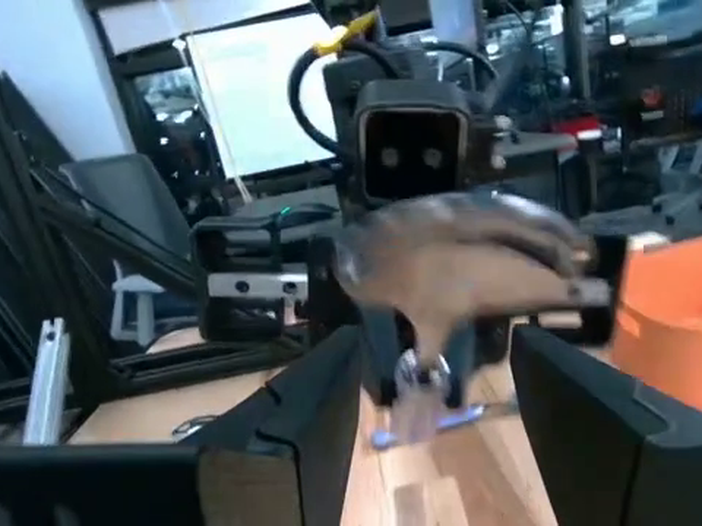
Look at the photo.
Checking: how far is point (x=628, y=53) from my camera right now?
Answer: 1.83 m
Checking: how far is point (x=670, y=46) from my camera right now?
Answer: 1.83 m
Checking: how far is point (x=692, y=177) from my camera right now?
Answer: 3.12 m
Checking: how far is point (x=236, y=366) from my camera right now?
Answer: 0.55 m
Checking: how far is point (x=154, y=214) from my camera right now?
Answer: 2.10 m
Checking: how far is point (x=132, y=335) from my camera right now?
Answer: 1.85 m
